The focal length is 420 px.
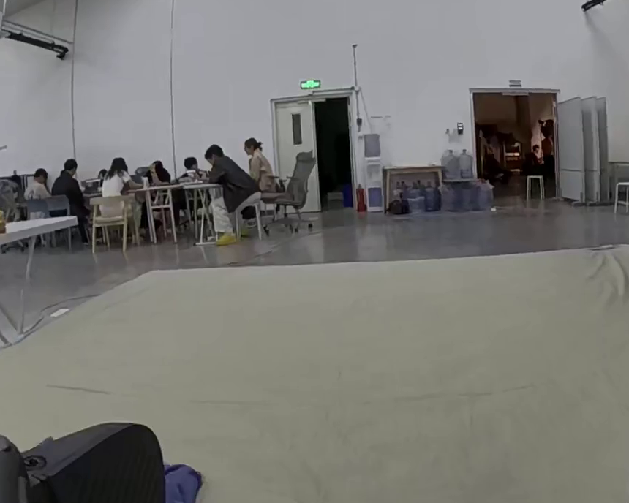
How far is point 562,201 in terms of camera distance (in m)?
6.408

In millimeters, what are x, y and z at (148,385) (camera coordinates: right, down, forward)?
(-300, 236, 690)

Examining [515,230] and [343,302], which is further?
[515,230]

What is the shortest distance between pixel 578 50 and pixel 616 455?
26.712 ft

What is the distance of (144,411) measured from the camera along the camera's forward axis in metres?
0.603

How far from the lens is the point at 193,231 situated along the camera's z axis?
6009 millimetres

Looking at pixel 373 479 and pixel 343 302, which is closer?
pixel 373 479

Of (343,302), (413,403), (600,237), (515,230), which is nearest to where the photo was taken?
(413,403)

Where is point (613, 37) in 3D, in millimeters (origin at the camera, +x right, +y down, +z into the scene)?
(5505, -4069, 5730)

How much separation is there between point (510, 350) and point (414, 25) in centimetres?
717.3

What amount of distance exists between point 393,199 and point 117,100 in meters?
5.725

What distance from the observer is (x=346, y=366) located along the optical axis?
0.716 m

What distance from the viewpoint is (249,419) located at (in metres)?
0.576

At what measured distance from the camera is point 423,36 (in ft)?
21.055

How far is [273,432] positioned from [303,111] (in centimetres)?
705.4

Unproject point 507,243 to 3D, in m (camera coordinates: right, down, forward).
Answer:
(1.951, -0.062, 3.924)

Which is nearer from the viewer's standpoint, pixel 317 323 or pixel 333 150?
pixel 317 323

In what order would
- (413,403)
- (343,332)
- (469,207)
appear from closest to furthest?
(413,403), (343,332), (469,207)

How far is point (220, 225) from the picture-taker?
5123 mm

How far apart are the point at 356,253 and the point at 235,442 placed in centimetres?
367.6

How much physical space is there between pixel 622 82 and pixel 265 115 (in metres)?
6.783

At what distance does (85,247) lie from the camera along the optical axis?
5.476 m

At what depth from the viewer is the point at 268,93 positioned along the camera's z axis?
7.028 meters
